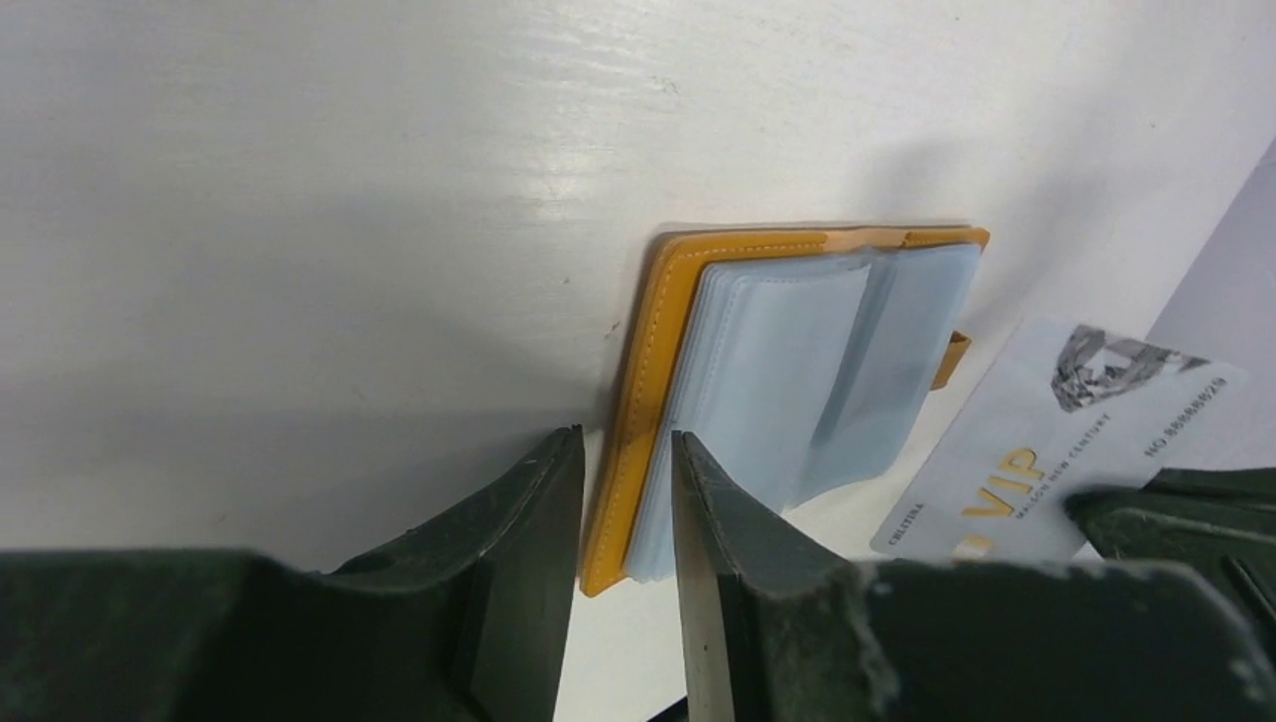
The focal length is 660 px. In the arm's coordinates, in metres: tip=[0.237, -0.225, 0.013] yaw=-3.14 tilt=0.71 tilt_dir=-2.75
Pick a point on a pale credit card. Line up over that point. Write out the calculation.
Pale credit card: at (1091, 402)
Where the gripper would land: (614, 429)
Error right in the image: about 0.092 m
Error up in the image: about 0.004 m
Image right, in the arm's axes = (cos(yaw), sin(yaw)) = (cos(-3.14), sin(-3.14)) = (-1.000, -0.002)
Image up, in the arm's axes = (-sin(yaw), cos(yaw)) = (0.002, -1.000)
Move = error right * image right + error up * image up = 0.092 * (-1.000, -0.002) + 0.004 * (0.002, -1.000) = (-0.092, -0.004) m
New position = tip + move = (0.237, -0.225) + (-0.092, -0.004) = (0.145, -0.229) m
Distance to move = sqrt((-0.092)^2 + (-0.004)^2) = 0.092 m
Lined up to begin with (within 0.02 m)? 0.092 >= 0.02, so no
